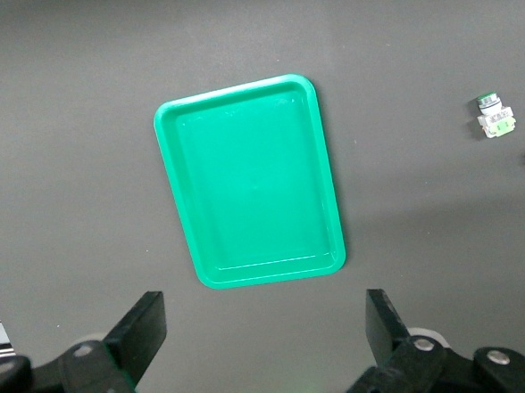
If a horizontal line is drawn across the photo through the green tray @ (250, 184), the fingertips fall below it.
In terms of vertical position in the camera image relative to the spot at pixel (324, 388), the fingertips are further up.
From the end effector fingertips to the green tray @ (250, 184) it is 43.1 cm.
